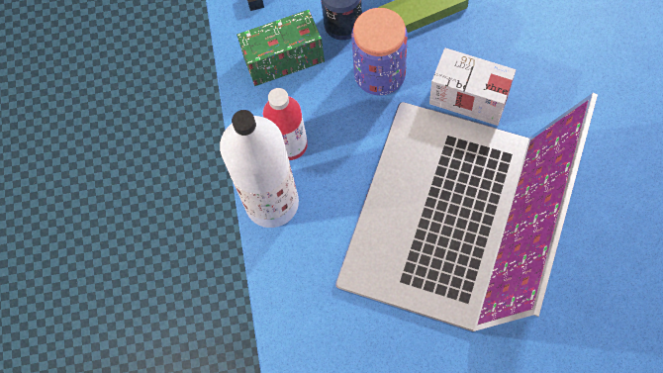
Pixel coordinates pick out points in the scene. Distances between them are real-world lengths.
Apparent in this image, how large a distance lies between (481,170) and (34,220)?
1.488 metres

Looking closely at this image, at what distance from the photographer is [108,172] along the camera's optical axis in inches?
97.92

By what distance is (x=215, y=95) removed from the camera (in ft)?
8.389

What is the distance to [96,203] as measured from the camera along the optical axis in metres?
2.455

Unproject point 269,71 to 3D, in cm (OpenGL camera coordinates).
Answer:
(-10.4, 19.4, -148.2)

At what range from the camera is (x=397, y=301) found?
53.05 inches

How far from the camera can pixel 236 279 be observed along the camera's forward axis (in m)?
2.353

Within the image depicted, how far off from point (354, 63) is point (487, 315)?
18.21 inches

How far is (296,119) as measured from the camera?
134.3cm

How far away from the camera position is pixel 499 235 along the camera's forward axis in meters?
1.376

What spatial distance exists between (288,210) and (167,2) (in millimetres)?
1497

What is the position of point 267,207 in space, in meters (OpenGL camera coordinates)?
(-0.096, -0.031, -1.326)

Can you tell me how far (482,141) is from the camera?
4.710ft

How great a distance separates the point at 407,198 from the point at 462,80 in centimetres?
21.0

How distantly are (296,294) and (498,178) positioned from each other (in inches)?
14.74

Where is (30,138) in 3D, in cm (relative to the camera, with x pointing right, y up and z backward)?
(-86.5, 13.9, -254.0)

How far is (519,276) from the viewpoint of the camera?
4.040 ft
